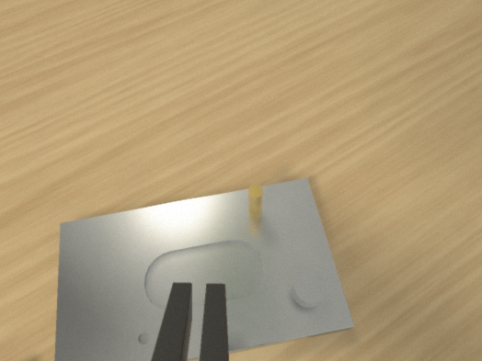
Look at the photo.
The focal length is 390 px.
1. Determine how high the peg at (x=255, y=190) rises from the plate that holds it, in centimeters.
4
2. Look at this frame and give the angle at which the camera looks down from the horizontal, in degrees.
62
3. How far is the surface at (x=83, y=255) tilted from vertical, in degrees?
90
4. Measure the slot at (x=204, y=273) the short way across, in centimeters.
4
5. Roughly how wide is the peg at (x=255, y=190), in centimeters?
1
